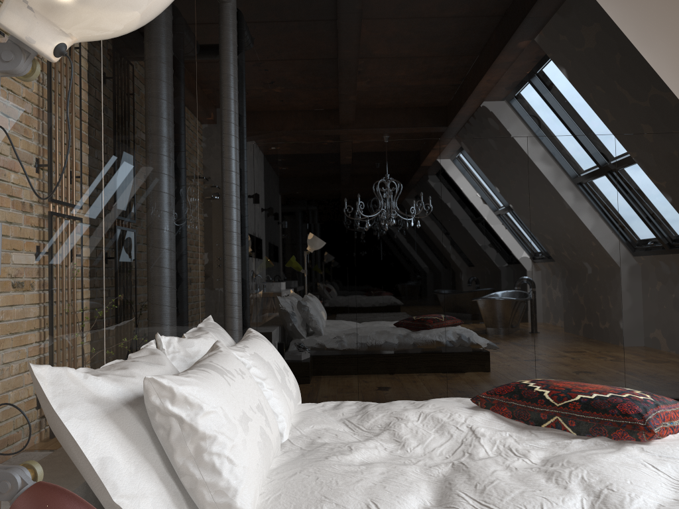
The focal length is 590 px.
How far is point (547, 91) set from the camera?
4.45 m

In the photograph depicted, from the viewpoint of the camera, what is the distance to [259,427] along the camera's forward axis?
1.60m

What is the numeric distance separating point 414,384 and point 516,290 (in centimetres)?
104

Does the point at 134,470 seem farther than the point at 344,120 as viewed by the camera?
No

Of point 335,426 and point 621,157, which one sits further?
point 621,157

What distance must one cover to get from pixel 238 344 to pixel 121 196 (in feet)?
2.41

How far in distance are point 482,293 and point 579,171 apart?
1.18 metres

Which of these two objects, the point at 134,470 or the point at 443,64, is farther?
the point at 443,64

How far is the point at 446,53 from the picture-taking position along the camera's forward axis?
447cm

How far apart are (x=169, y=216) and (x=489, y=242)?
2.47 m

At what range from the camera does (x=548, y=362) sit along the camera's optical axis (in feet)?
14.4

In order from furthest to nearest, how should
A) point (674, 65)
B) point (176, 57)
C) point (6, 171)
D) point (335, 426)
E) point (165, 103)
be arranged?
1. point (674, 65)
2. point (176, 57)
3. point (165, 103)
4. point (335, 426)
5. point (6, 171)

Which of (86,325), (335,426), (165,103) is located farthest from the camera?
(165,103)

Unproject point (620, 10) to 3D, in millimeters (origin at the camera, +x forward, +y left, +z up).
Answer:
(4318, -2067, 1794)

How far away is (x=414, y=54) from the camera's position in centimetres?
446

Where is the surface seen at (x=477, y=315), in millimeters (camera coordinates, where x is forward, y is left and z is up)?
(4393, -1028, -458)

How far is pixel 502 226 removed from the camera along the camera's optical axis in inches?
174

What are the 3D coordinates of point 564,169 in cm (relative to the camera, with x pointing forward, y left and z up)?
(443, -169, 64)

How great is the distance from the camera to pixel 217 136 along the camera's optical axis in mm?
4450

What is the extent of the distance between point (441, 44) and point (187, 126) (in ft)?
7.18

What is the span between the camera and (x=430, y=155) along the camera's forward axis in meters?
4.44

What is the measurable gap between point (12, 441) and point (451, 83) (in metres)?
3.84

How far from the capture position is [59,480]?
147cm
